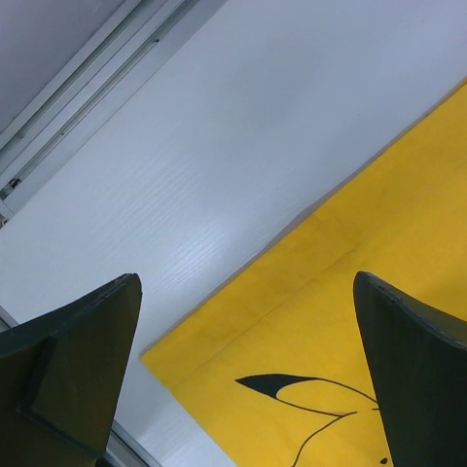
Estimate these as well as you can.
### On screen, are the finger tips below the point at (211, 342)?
no

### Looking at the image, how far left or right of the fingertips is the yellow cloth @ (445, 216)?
right by 16.2 centimetres

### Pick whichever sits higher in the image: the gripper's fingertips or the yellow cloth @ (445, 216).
the yellow cloth @ (445, 216)

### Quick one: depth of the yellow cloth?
about 30.8 centimetres

